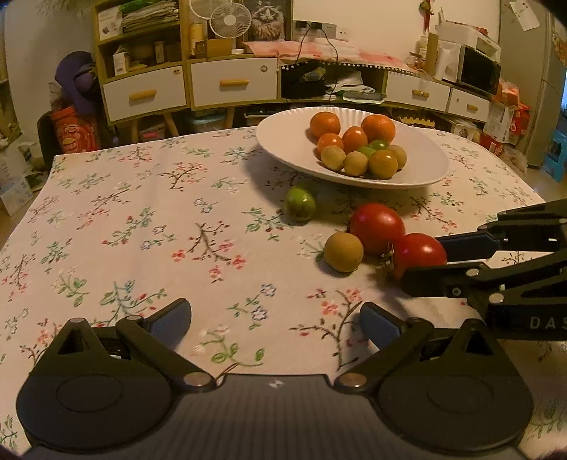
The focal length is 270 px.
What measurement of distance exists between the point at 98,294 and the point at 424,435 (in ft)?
0.64

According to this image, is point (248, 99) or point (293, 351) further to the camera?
point (248, 99)

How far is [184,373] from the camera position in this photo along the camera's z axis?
0.06 m

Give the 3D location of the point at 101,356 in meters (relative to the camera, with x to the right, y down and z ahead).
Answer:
(-0.051, 0.033, 0.059)

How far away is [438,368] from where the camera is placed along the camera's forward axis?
0.174 ft

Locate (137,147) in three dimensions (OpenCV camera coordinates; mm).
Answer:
(-197, -137, 323)

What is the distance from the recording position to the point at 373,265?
0.18 meters

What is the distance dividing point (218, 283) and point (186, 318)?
0.123 ft

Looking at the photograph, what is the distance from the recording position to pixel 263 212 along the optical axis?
8.62 inches

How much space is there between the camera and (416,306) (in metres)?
0.15

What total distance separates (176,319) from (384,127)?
0.28 meters

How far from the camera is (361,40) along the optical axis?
109.3 centimetres

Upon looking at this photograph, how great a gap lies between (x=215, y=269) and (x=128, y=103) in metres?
1.09

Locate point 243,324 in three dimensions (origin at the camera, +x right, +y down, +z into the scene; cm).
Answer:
(-1.9, 4.7, 14.7)

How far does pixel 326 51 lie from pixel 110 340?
1275 mm

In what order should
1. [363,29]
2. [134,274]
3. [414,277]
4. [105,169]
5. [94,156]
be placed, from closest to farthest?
[414,277]
[134,274]
[105,169]
[94,156]
[363,29]

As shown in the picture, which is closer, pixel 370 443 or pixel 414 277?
pixel 370 443

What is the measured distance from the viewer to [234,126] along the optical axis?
1135mm

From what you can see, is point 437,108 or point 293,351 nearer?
point 293,351

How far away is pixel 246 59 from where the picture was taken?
0.88m

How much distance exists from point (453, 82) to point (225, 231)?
166.6 centimetres

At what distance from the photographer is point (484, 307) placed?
8.0cm

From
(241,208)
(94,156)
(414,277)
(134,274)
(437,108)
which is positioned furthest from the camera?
(437,108)
